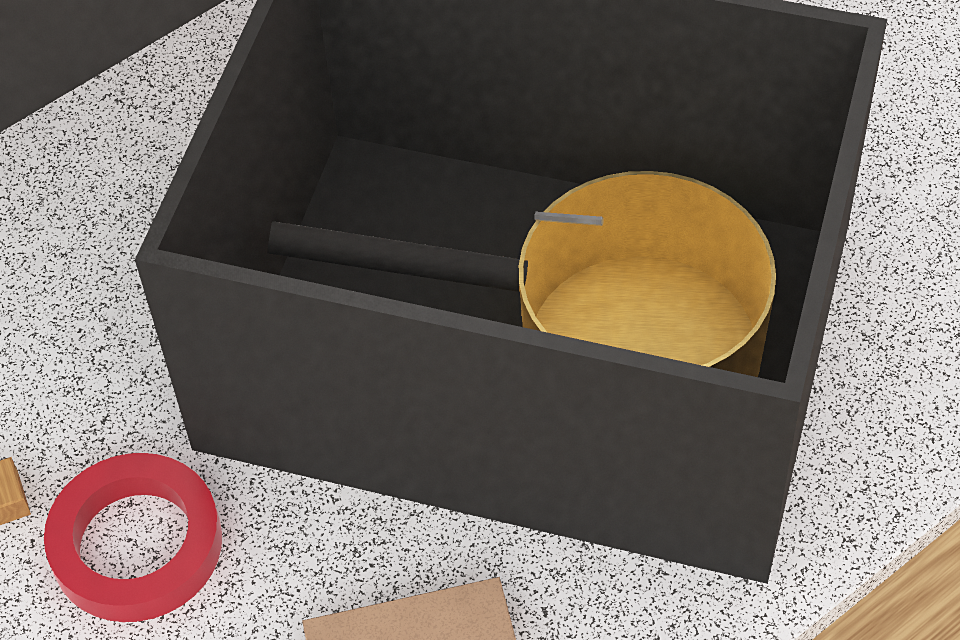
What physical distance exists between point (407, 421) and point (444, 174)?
0.298 metres

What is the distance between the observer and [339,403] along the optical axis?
1.256 meters

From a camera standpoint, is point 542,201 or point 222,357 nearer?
point 222,357

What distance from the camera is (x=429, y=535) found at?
1.321 metres

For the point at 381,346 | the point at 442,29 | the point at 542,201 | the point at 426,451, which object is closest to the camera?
the point at 381,346

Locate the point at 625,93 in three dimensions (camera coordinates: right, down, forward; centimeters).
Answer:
(10.1, -15.8, 138.6)

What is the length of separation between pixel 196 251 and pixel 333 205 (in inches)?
9.30

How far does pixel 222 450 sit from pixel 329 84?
29.3cm

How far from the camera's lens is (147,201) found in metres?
1.492

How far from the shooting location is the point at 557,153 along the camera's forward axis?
4.793ft

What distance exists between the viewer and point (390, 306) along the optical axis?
1159 millimetres

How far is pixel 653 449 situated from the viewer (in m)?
1.196

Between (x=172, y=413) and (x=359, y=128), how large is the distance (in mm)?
271

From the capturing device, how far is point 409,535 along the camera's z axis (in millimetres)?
1322

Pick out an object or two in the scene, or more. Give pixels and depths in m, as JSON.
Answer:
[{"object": "pot", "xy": [612, 276], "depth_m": 1.428}]

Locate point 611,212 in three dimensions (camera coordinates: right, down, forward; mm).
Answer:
(92, -75, 1393)

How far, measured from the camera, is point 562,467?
4.080 ft

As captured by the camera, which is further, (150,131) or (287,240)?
(150,131)
